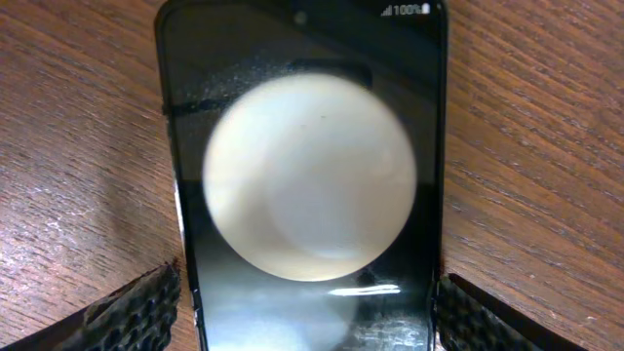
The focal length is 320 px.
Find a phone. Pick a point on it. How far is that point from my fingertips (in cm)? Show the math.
Where the fingertips would meet: pixel (309, 288), depth ≈ 9.5 cm
Phone: pixel (237, 43), depth ≈ 8.0 cm
Ahead = object depth − fingertip depth = 8.0 − 9.5 = -1.5 cm
Right of the fingertips ≈ -1.8 cm
Down from the fingertips ≈ -6.7 cm
Distance = √(ahead² + right² + down²) = √((-1.5)² + (-1.8)² + (-6.7)²) = 7.1 cm
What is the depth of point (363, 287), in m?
0.092
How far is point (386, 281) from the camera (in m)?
0.092
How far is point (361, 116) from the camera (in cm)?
8.1
